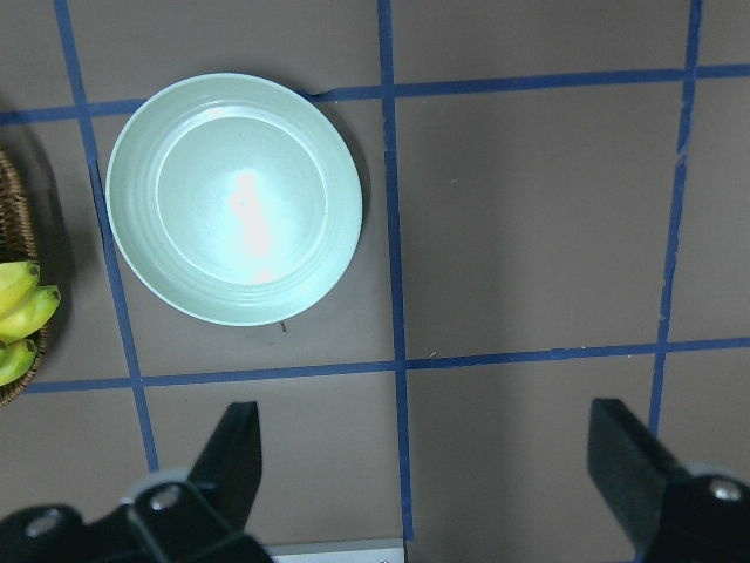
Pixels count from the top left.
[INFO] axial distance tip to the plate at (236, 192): 29.6 centimetres
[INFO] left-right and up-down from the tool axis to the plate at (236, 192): 13.8 centimetres to the left, 4.8 centimetres up
